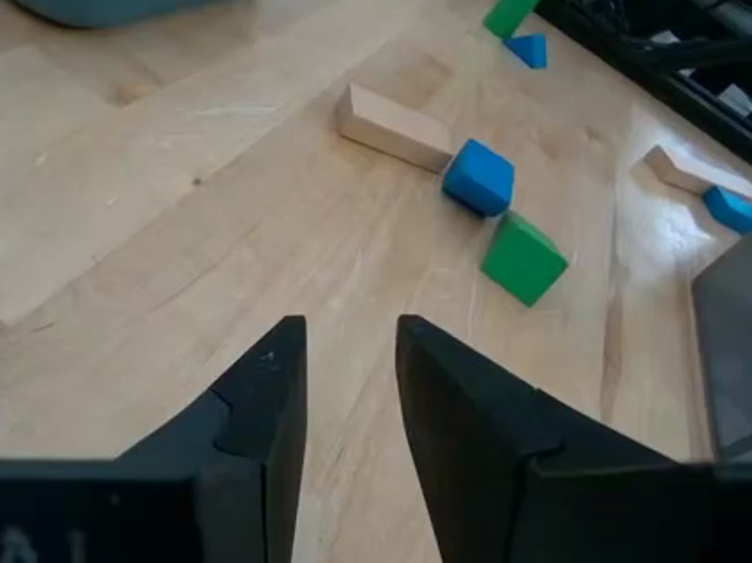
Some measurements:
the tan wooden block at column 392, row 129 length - 6.5cm
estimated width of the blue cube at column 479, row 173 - 3.3cm
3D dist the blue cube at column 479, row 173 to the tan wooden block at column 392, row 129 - 4.8cm
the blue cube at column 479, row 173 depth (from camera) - 28.4cm
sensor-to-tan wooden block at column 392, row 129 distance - 28.7cm
